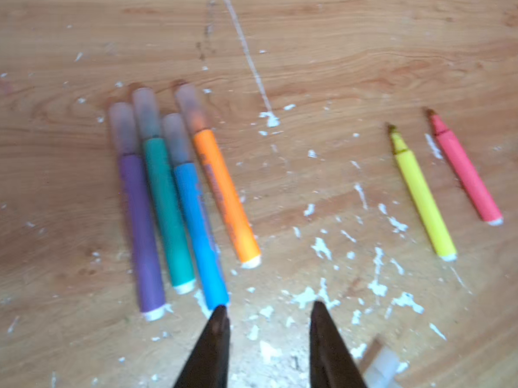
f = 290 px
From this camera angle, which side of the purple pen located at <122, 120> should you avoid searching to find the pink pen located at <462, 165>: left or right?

left

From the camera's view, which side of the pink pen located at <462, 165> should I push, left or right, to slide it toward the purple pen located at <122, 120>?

right

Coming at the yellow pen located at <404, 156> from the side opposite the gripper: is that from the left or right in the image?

right

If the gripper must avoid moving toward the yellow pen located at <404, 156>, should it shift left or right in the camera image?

left

